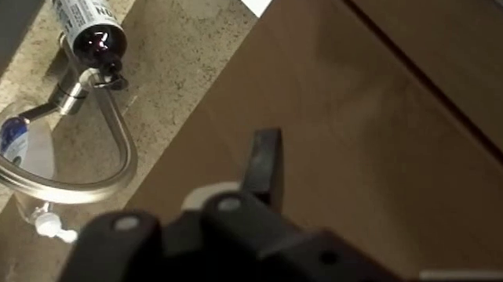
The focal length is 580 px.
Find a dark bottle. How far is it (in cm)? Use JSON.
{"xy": [96, 36], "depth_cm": 79.0}
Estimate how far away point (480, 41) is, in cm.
21.5
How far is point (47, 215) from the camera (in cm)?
81.1
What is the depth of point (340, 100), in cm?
25.4
